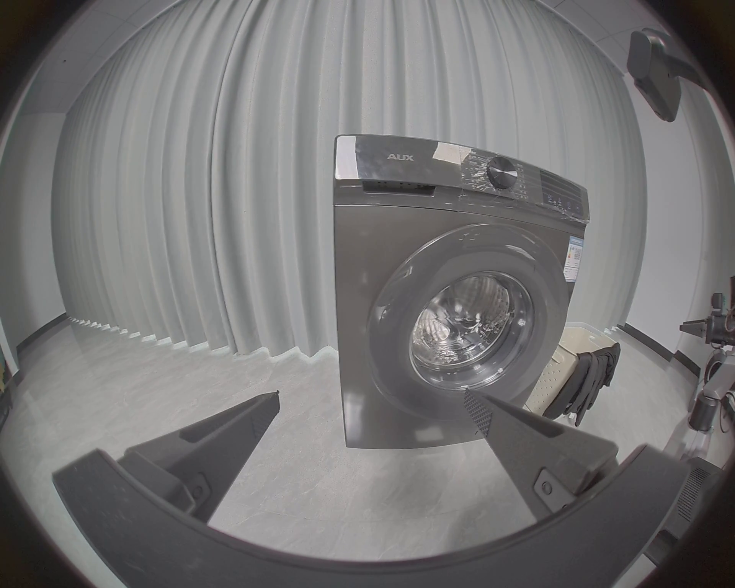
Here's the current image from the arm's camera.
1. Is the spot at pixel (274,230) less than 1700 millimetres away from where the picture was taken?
yes
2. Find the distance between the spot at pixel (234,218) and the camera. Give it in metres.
0.783 metres
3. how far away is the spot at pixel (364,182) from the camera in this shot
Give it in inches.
11.6 inches
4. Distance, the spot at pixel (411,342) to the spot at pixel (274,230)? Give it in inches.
30.6 inches
